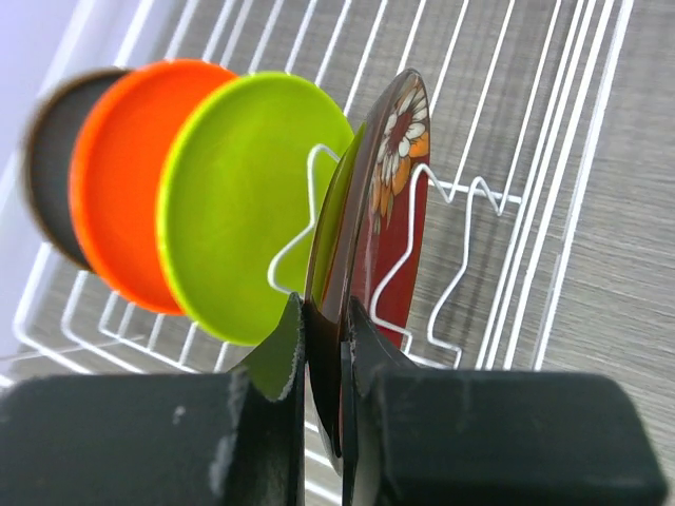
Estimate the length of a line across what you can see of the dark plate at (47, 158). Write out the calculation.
Real span: about 10.2 cm
Edge pixels: (49, 241), (83, 72)
Span in pixels = sqrt((83 - 49)^2 + (241 - 72)^2) = 172 px
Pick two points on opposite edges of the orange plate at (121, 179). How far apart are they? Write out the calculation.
Real span: about 12.4 cm
Edge pixels: (115, 290), (166, 61)
Span in pixels = sqrt((166 - 115)^2 + (290 - 61)^2) = 235 px
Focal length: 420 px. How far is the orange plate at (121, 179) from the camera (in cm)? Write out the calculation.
Depth = focal length * real span / span in pixels = 420 * 12.4 / 235 = 22.2 cm
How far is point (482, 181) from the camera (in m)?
0.275
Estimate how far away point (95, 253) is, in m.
0.204
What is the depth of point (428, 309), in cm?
27.2
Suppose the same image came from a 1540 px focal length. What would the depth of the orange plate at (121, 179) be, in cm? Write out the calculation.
Depth = focal length * real span / span in pixels = 1540 * 12.4 / 235 = 81.3 cm
